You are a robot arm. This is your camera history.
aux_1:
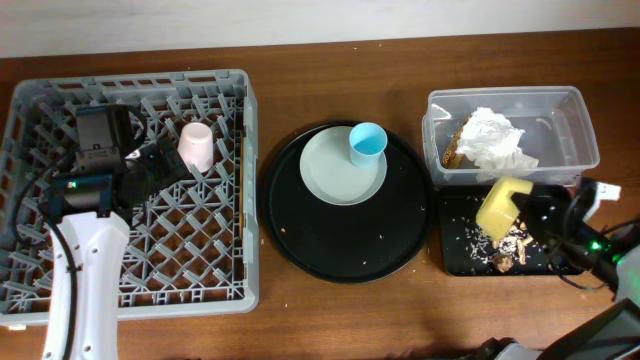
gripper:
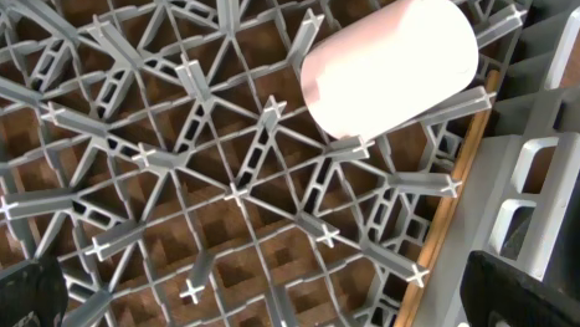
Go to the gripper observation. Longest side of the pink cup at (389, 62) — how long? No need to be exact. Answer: It's about 10 cm long.
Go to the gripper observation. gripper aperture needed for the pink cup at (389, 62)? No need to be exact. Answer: That'd be about 6 cm.
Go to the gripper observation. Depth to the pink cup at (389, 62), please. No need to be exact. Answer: 21 cm or so.
